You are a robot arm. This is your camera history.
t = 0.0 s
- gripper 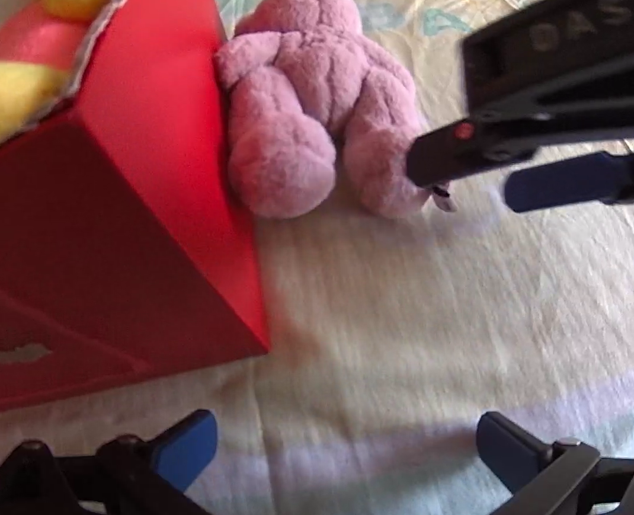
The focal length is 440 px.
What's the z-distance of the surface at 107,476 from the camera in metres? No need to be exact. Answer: 0.08 m
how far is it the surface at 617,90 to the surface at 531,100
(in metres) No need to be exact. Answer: 0.02 m
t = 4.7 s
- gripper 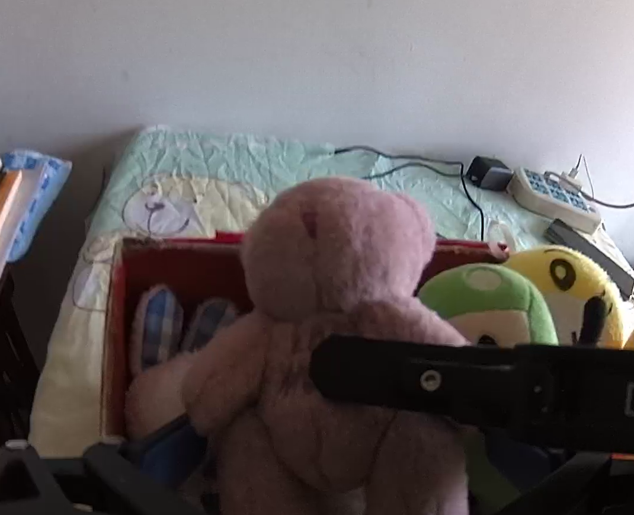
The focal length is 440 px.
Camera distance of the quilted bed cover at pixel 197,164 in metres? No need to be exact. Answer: 0.51 m
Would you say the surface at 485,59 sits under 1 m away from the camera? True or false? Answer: True
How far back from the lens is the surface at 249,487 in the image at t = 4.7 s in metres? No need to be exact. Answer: 0.11 m
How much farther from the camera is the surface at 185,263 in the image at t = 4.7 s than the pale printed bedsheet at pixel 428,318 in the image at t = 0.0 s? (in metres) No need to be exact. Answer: 0.05 m
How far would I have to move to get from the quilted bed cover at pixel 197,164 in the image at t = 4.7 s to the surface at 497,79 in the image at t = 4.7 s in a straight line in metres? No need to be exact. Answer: 0.45 m
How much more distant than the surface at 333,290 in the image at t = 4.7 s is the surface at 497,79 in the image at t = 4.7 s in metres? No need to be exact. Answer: 0.48 m
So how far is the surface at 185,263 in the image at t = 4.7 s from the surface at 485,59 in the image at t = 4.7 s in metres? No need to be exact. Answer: 0.56 m
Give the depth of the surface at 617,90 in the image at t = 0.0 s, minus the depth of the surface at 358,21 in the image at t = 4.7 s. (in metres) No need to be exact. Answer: -0.46 m
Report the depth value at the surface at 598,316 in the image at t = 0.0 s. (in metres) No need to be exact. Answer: 0.15 m
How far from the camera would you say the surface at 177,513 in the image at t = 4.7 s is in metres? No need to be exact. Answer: 0.06 m
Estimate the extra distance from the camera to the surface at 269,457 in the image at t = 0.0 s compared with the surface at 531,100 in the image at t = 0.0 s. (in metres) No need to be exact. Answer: 0.07 m
